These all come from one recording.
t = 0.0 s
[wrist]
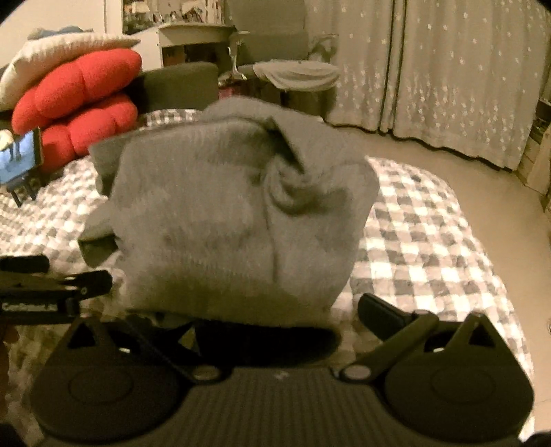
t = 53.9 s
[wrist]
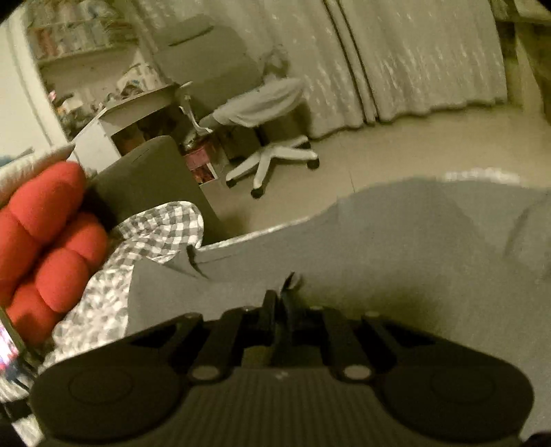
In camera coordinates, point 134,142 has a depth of 1255 mm.
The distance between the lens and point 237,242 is 270 mm.
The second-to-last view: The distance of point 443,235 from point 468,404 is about 252 mm.
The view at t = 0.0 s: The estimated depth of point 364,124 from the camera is 1603 mm.
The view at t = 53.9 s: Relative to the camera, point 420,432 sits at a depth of 32 mm.
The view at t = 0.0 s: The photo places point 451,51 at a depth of 1032 mm.
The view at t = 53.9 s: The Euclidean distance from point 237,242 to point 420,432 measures 250 mm.
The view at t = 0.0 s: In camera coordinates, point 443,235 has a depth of 243 mm.
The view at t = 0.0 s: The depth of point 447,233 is 249 mm.
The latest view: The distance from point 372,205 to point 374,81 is 1455 mm.
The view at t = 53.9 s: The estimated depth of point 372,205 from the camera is 214 mm.
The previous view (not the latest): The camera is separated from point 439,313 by 169 mm.
